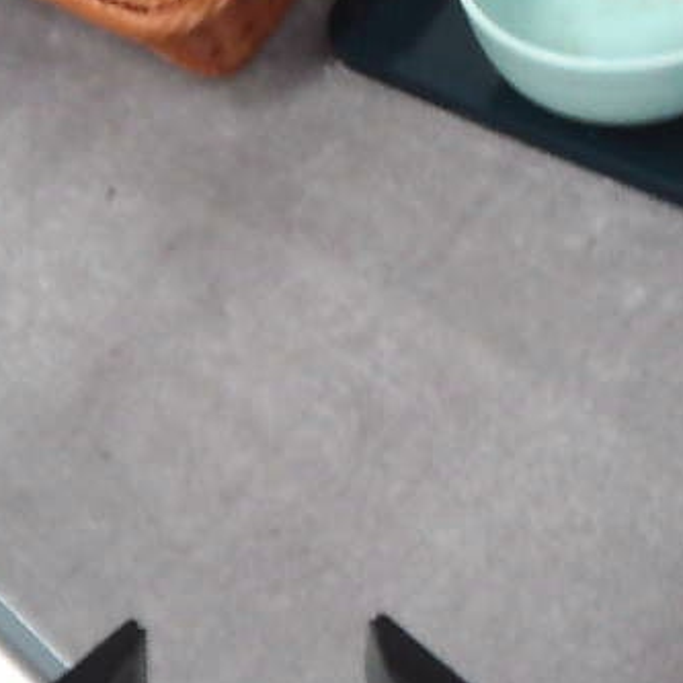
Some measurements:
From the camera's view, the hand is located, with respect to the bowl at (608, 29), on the left.
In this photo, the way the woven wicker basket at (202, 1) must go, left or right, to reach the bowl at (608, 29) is right.
